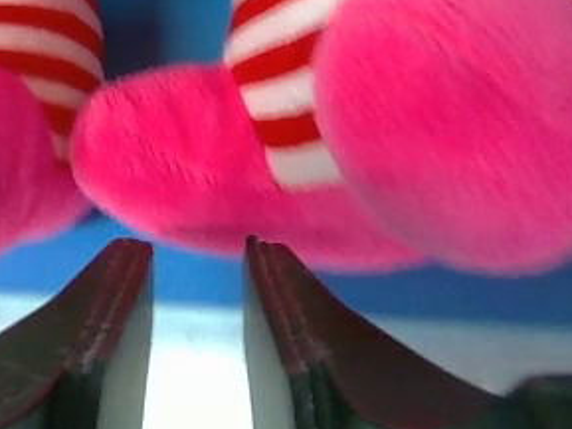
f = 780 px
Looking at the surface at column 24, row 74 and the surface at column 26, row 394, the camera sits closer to the surface at column 26, row 394.
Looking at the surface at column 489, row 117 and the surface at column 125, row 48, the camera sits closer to the surface at column 489, row 117.
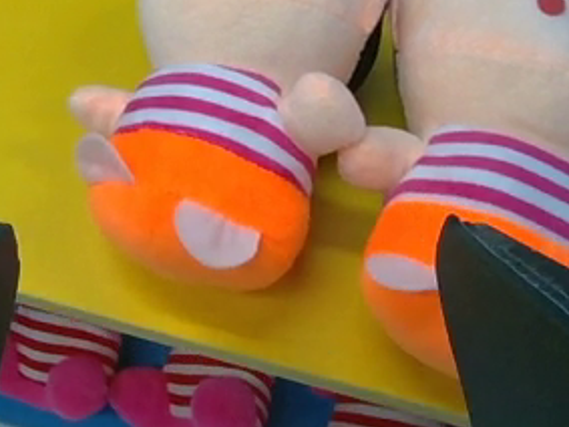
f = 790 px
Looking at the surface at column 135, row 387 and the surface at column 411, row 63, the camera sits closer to the surface at column 411, row 63.
